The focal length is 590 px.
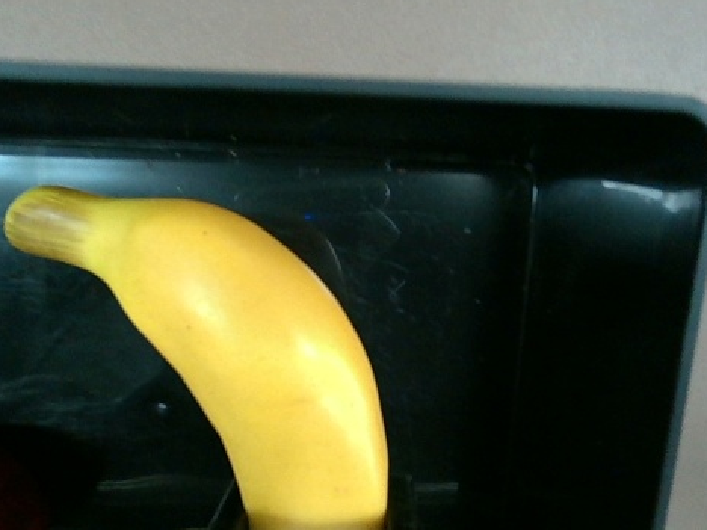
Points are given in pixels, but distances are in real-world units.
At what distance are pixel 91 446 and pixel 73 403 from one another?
2.0 centimetres

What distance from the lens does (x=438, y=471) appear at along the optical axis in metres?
0.252

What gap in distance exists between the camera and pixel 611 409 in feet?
0.589

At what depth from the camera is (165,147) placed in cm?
22.9

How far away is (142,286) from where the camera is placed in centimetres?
12.3

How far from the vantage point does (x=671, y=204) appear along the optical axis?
0.155 metres

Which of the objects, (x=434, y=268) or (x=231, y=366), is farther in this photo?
(x=434, y=268)

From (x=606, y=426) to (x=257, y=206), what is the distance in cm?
14.9

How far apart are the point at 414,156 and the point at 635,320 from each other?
105mm

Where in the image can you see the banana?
(272, 391)

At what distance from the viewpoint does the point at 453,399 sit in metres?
0.248

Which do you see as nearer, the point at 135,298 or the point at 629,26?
the point at 135,298

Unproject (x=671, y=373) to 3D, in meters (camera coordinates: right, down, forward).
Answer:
(0.083, 0.028, 0.150)

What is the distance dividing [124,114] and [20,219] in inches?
1.99

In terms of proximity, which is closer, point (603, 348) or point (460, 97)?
point (460, 97)

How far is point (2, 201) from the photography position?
229 mm

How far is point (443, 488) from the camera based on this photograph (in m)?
0.253

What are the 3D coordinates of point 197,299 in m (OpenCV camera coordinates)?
(-0.032, 0.007, 0.118)
